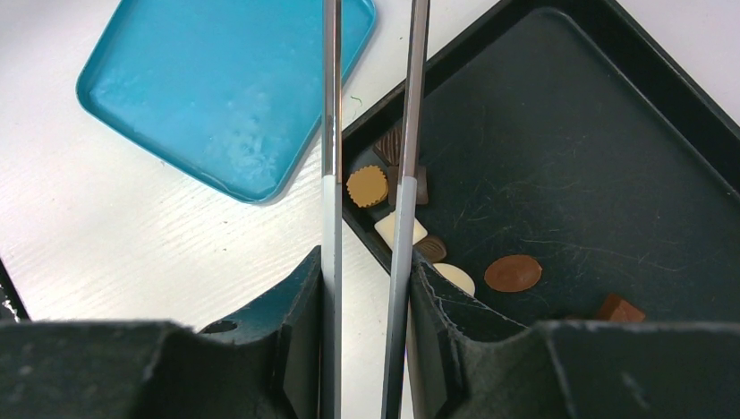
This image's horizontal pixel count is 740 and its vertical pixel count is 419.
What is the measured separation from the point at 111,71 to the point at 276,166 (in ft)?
0.518

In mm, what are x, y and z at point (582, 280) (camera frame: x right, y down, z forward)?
(151, 51, 274)

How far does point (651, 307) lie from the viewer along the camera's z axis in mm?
271

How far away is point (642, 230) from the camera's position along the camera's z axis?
275mm

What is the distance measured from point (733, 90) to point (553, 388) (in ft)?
1.192

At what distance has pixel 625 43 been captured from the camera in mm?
270

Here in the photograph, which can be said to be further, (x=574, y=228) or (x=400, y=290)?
(x=574, y=228)

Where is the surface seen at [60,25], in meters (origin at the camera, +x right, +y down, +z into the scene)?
(-0.254, -0.151, 0.315)

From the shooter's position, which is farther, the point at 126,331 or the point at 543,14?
the point at 543,14

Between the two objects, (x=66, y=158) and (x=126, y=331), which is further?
(x=66, y=158)

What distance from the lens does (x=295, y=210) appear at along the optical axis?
0.292 metres

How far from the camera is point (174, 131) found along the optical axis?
0.985 ft

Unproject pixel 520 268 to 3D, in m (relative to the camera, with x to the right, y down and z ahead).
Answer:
(0.102, 0.040, 0.261)

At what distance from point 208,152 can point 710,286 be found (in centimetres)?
37.7

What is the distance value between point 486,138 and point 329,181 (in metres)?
0.204

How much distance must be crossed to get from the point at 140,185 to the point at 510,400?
328 millimetres

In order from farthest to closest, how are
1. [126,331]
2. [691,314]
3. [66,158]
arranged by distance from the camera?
1. [66,158]
2. [691,314]
3. [126,331]

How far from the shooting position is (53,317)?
29.8 centimetres

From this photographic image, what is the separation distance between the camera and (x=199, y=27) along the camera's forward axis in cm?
30.5

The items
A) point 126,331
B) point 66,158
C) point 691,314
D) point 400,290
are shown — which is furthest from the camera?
point 66,158

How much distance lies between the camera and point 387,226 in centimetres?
27.1

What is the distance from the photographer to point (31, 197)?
30.6 centimetres

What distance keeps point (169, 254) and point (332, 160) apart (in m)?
0.238
